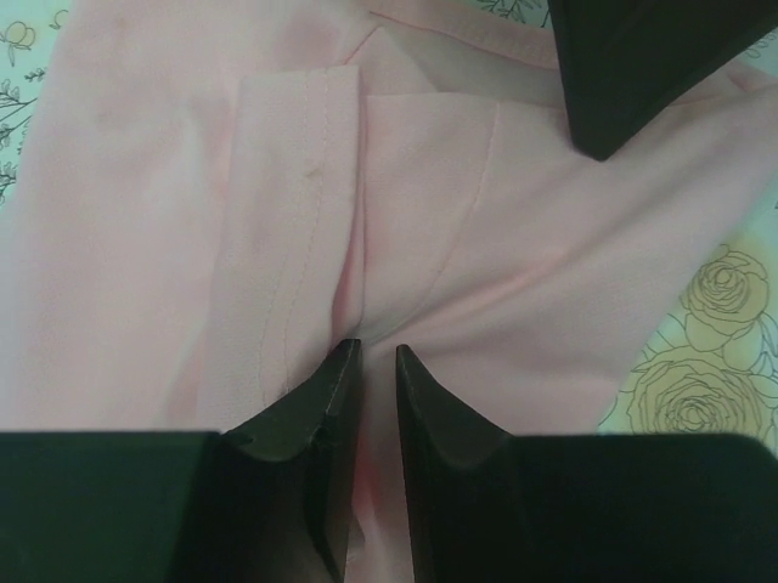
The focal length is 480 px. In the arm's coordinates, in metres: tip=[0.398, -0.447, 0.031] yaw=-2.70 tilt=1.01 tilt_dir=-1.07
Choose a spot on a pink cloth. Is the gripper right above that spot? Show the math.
Pink cloth: at (263, 181)
Going straight down, the gripper lands at: (375, 353)
Error right in the image ≈ -0.034 m
Error up in the image ≈ 0.054 m
Image right, in the arm's axes = (cos(yaw), sin(yaw)) = (cos(-2.70), sin(-2.70)) = (-0.904, -0.427)
Image up, in the arm's axes = (-sin(yaw), cos(yaw)) = (0.427, -0.904)
Move = error right * image right + error up * image up = -0.034 * (-0.904, -0.427) + 0.054 * (0.427, -0.904) = (0.054, -0.034) m
New position = tip + move = (0.398, -0.447) + (0.054, -0.034) = (0.452, -0.481) m
Distance to move = sqrt(0.054^2 + (-0.034)^2) = 0.064 m
Lined up (within 0.02 m)? 0.064 >= 0.02, so no
